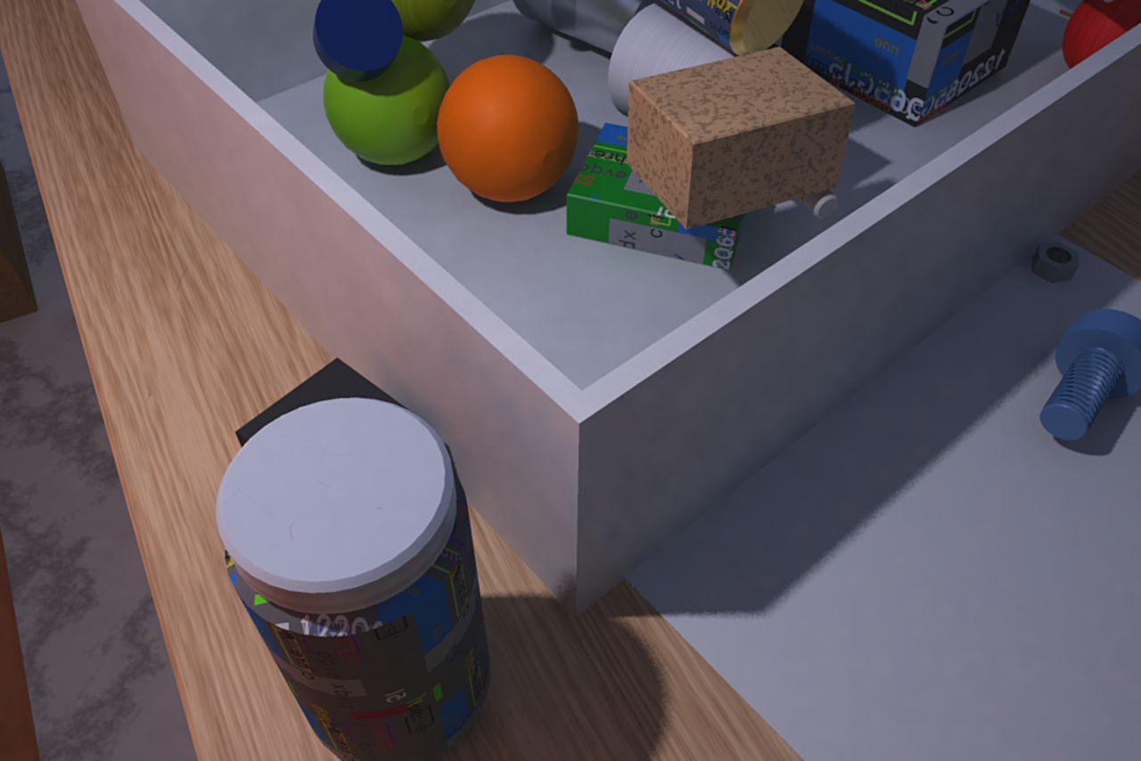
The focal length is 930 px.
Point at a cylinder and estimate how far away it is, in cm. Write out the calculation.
Pixel: (357, 36)
Opposite edges: (313, 40), (401, 40)
Apparent size = 401 − 313 = 88 px
Physical size ≈ 4.3 cm
Depth = focal length × physical size / apparent size = 930 × 4.3 / 88 = 45.4 cm
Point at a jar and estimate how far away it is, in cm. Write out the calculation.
Pixel: (360, 576)
Opposite edges: (246, 608), (474, 559)
Apparent size = √((474 − 246)² + (608 − 559)²) = 233 px
Physical size ≈ 6.2 cm
Depth = focal length × physical size / apparent size = 930 × 6.2 / 233 = 24.7 cm
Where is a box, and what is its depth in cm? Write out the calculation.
Pixel: (736, 135)
Opposite edges: (626, 162), (853, 110)
Apparent size = √((853 − 626)² + (162 − 110)²) = 233 px
Physical size ≈ 9.7 cm
Depth = focal length × physical size / apparent size = 930 × 9.7 / 233 = 38.7 cm
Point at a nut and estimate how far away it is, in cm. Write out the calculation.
Pixel: (1054, 262)
Opposite edges: (1035, 252), (1074, 272)
Apparent size = √((1074 − 1035)² + (272 − 252)²) = 44 px
Physical size ≈ 2.1 cm
Depth = focal length × physical size / apparent size = 930 × 2.1 / 44 = 44.4 cm
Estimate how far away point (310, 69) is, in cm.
59.3
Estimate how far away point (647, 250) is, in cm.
49.0
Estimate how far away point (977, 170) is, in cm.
36.4
